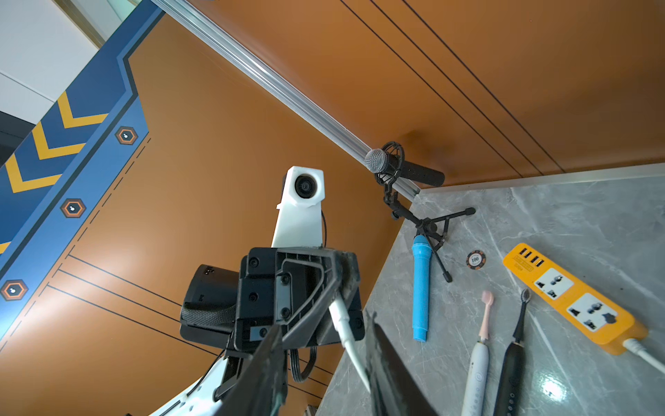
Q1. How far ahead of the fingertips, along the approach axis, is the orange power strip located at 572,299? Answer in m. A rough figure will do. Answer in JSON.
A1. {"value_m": 0.17}

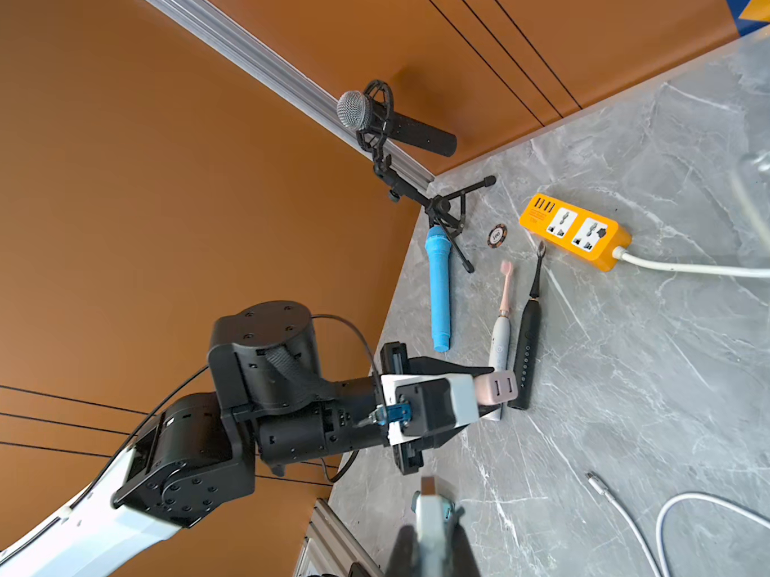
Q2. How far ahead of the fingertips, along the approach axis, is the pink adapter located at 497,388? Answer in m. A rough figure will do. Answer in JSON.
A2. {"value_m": 0.22}

